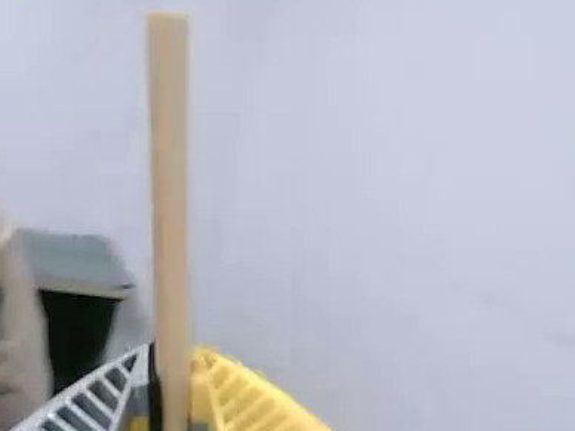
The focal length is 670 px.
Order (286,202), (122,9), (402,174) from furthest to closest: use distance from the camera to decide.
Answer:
(122,9)
(286,202)
(402,174)

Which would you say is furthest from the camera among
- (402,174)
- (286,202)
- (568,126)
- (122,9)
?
(122,9)

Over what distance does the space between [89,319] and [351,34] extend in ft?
3.039

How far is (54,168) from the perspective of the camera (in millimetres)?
1878

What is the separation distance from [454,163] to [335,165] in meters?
0.318

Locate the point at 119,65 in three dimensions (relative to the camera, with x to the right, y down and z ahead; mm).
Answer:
(-480, -429, 1903)

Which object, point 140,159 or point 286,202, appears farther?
point 140,159

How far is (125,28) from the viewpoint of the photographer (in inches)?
74.79

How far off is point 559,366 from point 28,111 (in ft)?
4.998

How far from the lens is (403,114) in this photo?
1.186 m

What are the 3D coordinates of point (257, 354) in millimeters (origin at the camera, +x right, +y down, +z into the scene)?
(-68, 316, 1520)

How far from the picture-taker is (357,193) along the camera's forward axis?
1.268 meters

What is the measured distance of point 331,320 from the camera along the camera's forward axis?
128.5cm

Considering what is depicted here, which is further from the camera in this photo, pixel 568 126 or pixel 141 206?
pixel 141 206

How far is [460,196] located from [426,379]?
0.281 meters

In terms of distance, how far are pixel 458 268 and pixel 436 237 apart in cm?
6.8

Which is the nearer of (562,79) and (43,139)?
(562,79)

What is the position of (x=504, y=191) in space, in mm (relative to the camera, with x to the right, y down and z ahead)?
(296, -32, 977)

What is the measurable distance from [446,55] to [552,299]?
43.5cm

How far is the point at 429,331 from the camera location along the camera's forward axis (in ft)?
3.484

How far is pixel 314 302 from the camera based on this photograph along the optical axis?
1.344 meters

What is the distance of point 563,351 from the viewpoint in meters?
0.853

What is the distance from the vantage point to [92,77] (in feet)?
6.189
